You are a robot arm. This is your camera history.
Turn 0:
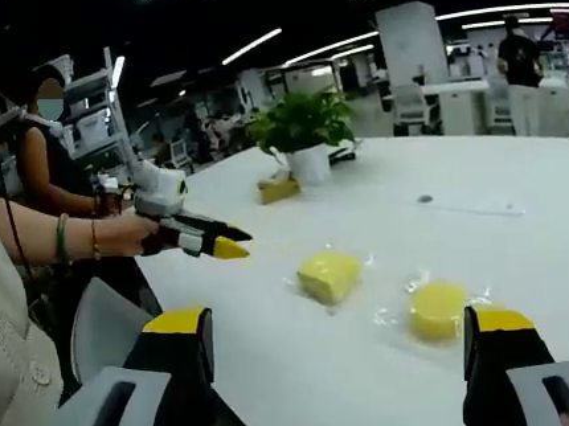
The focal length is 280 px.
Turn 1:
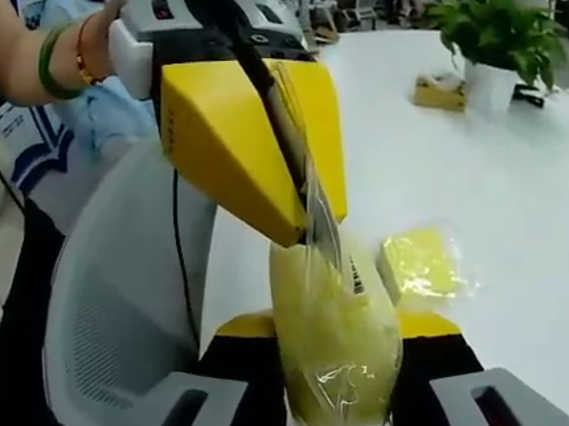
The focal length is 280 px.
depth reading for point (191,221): 43.8 centimeters
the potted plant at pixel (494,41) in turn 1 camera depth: 39.0 centimeters
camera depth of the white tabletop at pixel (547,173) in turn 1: 34.9 centimeters
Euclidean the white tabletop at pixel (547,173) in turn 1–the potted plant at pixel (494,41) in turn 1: 31.3 centimeters
